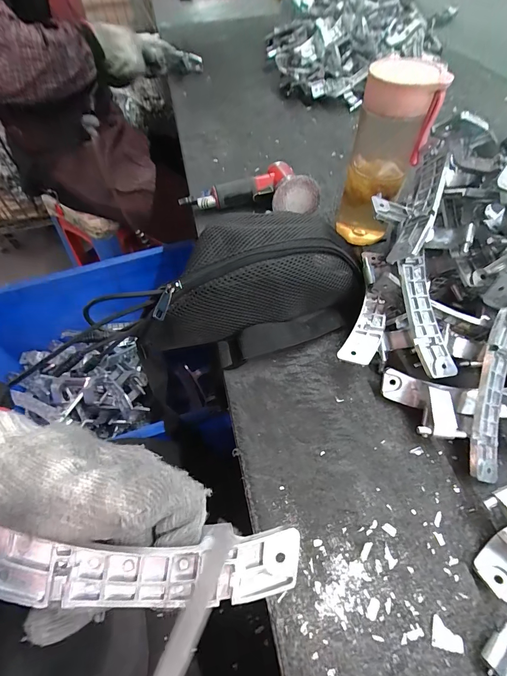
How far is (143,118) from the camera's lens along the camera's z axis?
1380mm

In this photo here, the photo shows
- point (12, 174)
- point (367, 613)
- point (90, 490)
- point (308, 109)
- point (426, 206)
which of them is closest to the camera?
point (90, 490)

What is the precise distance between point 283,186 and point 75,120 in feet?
1.748

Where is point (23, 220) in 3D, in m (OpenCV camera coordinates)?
(-1.066, -0.544, 1.490)

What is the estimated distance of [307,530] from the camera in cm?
26.2

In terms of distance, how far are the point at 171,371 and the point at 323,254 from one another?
0.601 meters

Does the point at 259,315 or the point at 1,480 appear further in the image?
the point at 259,315

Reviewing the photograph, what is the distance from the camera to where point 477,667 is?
21.9 centimetres

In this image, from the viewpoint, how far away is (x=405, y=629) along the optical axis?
23.0 centimetres

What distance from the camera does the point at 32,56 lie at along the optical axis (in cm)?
55.5

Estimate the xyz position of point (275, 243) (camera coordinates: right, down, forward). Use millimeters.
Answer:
(22, -92, 316)

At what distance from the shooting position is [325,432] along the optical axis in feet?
1.004

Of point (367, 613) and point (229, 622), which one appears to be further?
point (229, 622)

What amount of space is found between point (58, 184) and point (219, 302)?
78.0 centimetres

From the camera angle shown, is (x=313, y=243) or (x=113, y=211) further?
(x=113, y=211)

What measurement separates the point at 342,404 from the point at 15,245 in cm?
189.2

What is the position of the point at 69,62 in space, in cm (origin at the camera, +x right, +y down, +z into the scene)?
(-33.9, -50.6, 59.1)

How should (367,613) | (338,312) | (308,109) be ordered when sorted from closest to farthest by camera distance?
(367,613) < (338,312) < (308,109)

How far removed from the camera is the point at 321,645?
225 mm

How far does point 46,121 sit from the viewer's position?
0.683 metres

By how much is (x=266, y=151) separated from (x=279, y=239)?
1.298 ft

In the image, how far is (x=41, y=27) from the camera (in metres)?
0.537

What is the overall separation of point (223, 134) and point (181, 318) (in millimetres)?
488
